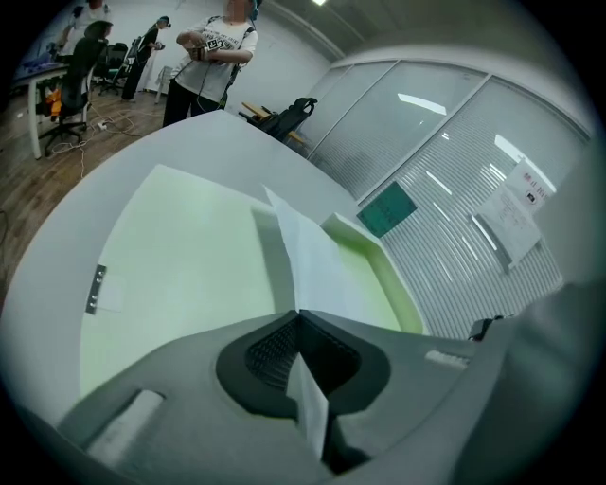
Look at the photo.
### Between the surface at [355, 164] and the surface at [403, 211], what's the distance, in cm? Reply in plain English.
The actual distance between the surface at [355, 164] and the surface at [403, 211] is close to 75.4 centimetres.

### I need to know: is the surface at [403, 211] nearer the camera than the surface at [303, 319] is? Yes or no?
No

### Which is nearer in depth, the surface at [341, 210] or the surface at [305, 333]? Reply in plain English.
For the surface at [341, 210] versus the surface at [305, 333], closer to the camera is the surface at [305, 333].

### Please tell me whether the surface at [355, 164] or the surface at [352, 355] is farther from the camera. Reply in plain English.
Of the two, the surface at [355, 164] and the surface at [352, 355], the farther is the surface at [355, 164].

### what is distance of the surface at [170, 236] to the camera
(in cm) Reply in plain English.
From the lens, the surface at [170, 236] is about 11.4 centimetres away.

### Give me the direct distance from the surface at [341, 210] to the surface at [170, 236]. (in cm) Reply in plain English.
The surface at [341, 210] and the surface at [170, 236] are 56.4 centimetres apart.

